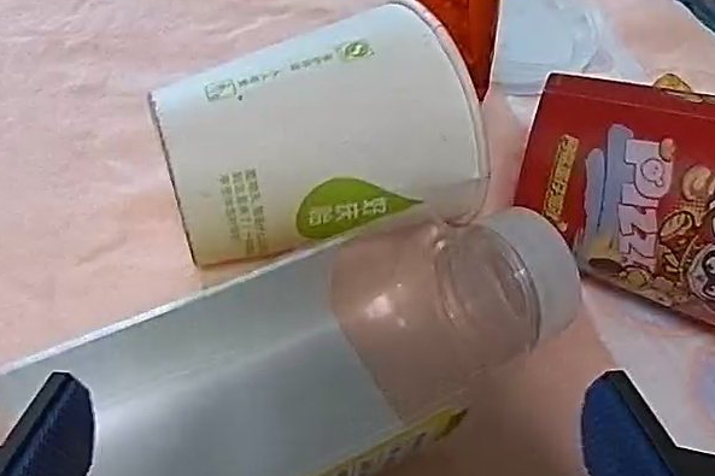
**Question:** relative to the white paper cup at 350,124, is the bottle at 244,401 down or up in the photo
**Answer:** Down

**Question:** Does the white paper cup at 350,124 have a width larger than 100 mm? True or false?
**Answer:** False

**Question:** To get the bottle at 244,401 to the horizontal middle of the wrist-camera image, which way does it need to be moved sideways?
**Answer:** Right

